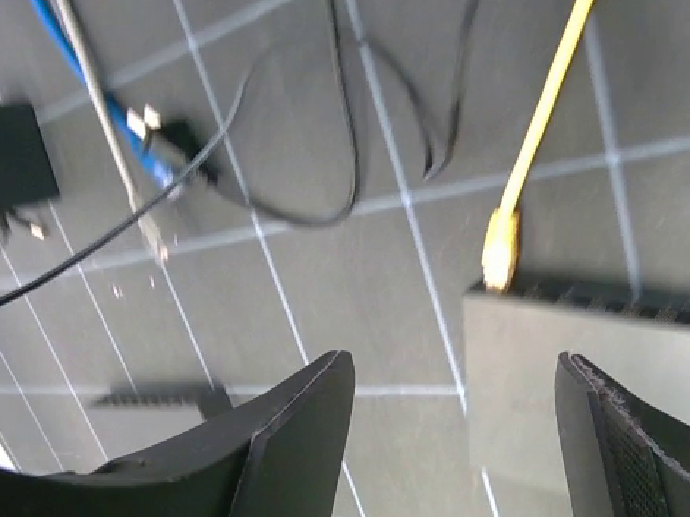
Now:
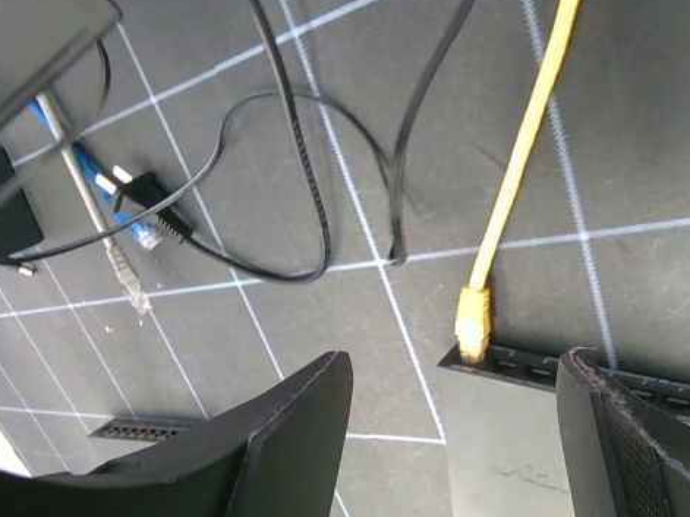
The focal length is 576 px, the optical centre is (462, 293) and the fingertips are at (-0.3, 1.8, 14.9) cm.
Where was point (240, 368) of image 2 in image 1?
[253, 325]
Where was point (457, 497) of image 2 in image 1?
[474, 439]
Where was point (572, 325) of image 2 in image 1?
[598, 251]
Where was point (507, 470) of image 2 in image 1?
[528, 404]
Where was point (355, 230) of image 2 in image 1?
[385, 169]
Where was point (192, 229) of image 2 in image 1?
[217, 175]
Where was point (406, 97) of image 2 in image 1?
[447, 29]
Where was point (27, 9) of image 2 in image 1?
out of view
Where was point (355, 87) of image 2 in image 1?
[397, 21]
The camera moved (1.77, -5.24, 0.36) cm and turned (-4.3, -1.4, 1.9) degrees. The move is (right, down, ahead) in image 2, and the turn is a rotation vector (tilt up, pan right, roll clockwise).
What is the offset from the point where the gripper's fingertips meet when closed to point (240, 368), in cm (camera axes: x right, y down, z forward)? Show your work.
In image 1: (253, 325)
Lens distortion: small
With the camera's turn undone = (253, 325) rotated by (4.3, 1.4, -1.9) degrees = (270, 288)
Shift in y = 288 - 368 = -80 px
Pixels from centre = 288 - 293 = -5 px
Depth = (focal length * move down - pixels from centre * move ahead) / shift = (576 * (-5.24) - (-5) * 0.36) / (-80) = (-3018.24 - (-1.8)) / (-80) = -3016.44 / (-80) = 37.7 cm
Right of the camera = (x - centre x) * depth / focal length = (240 - 462) * 37.7 / 576 = -14.5 cm
Down from the camera = (y - centre y) * depth / focal length = (368 - 293) * 37.7 / 576 = 4.9 cm
Offset = (right, down, depth) - fingertips = (-14.5, 4.9, 37.7) - (-0.3, 1.8, 14.9) = (-14.2, 3.1, 22.8) cm
Between the fingers? no
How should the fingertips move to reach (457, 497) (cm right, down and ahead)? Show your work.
In image 1: (474, 439)
Lens distortion: small
With the camera's turn undone = (474, 439) rotated by (4.3, 1.4, -1.9) degrees = (492, 393)
Shift in y = 393 - 497 = -104 px
Pixels from centre = 393 - 293 = 100 px
Depth = (focal length * move down - pixels from centre * move ahead) / shift = (576 * (-5.24) - 100 * 0.36) / (-104) = (-3018.24 - 36) / (-104) = -3054.24 / (-104) = 29.4 cm
Right of the camera = (x - centre x) * depth / focal length = (457 - 462) * 29.4 / 576 = -0.3 cm
Down from the camera = (y - centre y) * depth / focal length = (497 - 293) * 29.4 / 576 = 10.4 cm
Offset = (right, down, depth) - fingertips = (-0.3, 10.4, 29.4) - (-0.3, 1.8, 14.9) = (0.0, 8.6, 14.5) cm
Between the fingers? no
